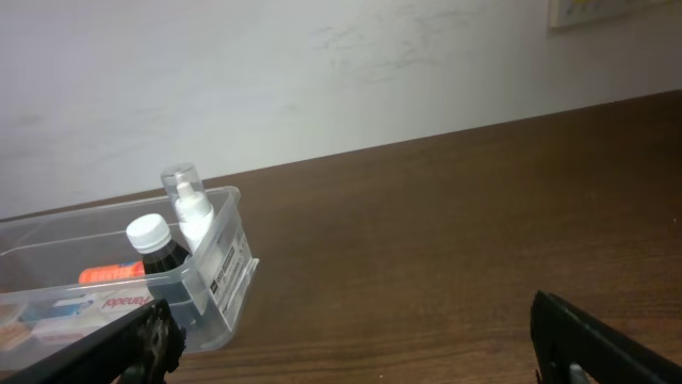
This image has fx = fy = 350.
Query: Does the width of the white ribbed cap at pixel 147,230 fall short of 4.4cm?
Result: Yes
Query: Toward which side of the image, left or right, must the box at pixel 55,244 move to be horizontally centred?
Result: Right
Query: To be centred horizontally in the shot, must the white ribbed cap at pixel 147,230 move to the right or to the left?
Result: Right
